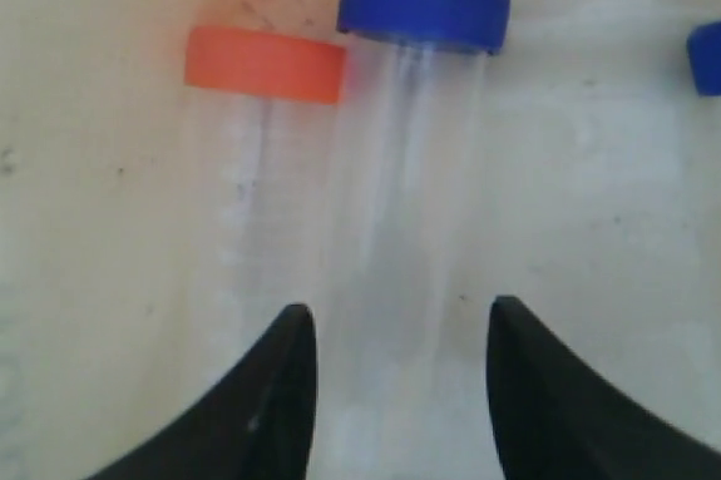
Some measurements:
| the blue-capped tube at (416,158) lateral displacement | Right: 0.005 m |
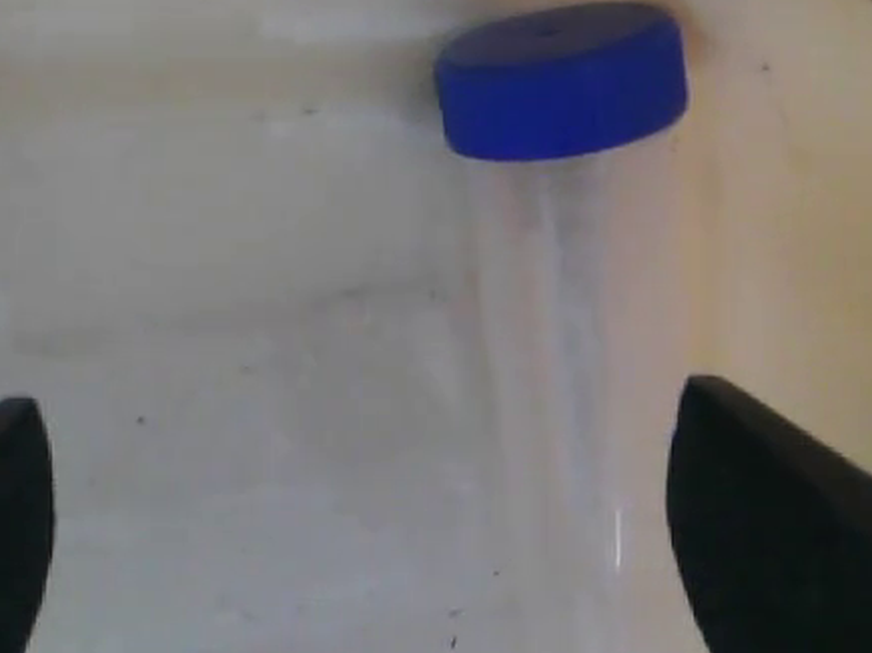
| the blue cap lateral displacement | Right: 0.026 m |
